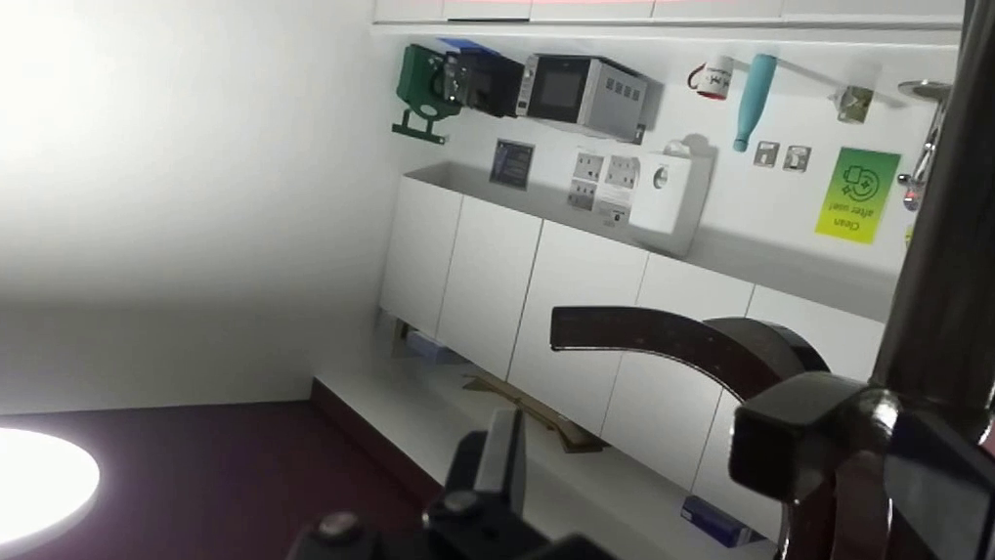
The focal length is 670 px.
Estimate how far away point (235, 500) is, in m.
2.549
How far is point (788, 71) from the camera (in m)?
2.020
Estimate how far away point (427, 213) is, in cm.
336.7
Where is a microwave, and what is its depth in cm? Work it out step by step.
Position in the image: (583, 94)
Opposite edges: (522, 79), (642, 107)
Size in pixels = sqrt((642 - 522)**2 + (107 - 79)**2) = 123 px
Real size ~ 50.4 cm
Distance = focal length * real size / size in pixels = 670 * 50.4 / 123 = 274.5 cm
